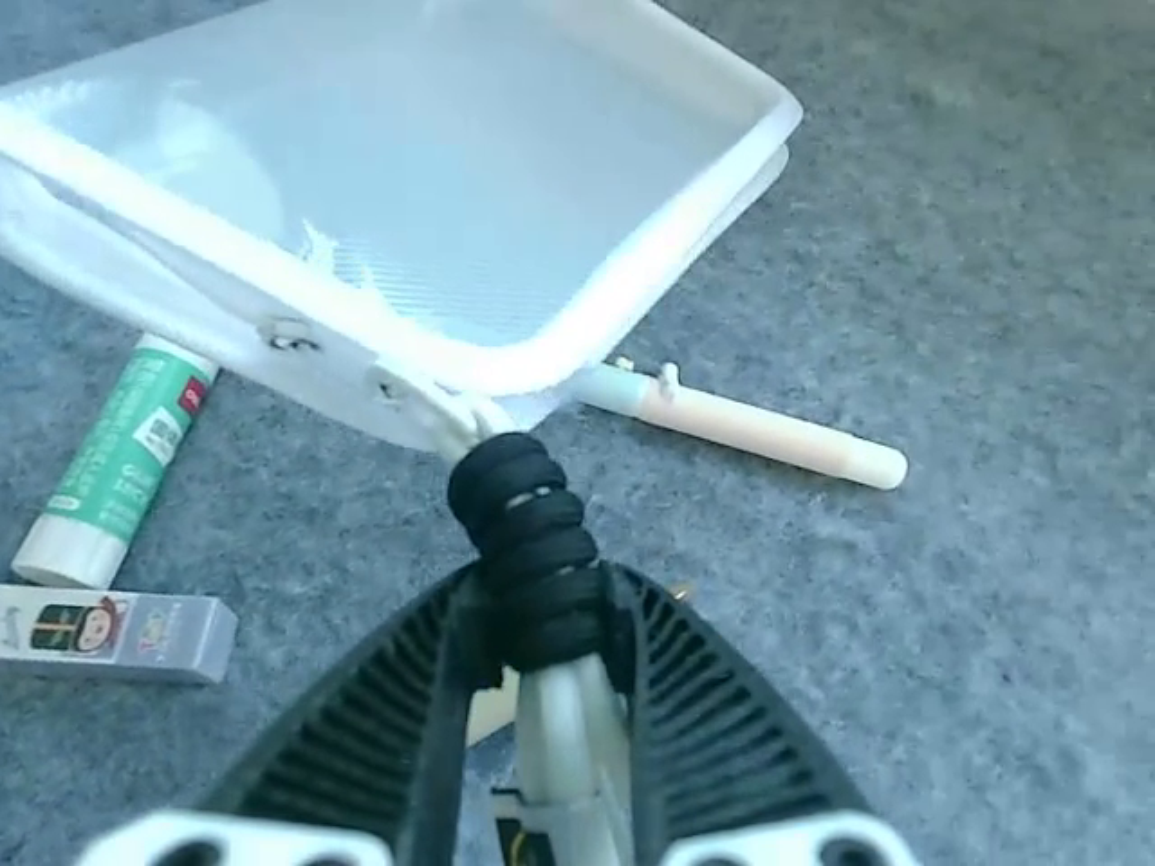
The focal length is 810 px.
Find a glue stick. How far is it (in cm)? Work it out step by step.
Location: (74, 549)
Edge pixels: (80, 450), (156, 490)
Apparent size = √((156 - 80)² + (490 - 450)²) = 86 px
Physical size ≈ 2.0 cm
Distance = focal length · physical size / apparent size = 810 · 2.0 / 86 = 18.8 cm
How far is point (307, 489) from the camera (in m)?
0.20
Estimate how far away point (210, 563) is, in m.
0.19
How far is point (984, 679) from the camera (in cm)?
19.5
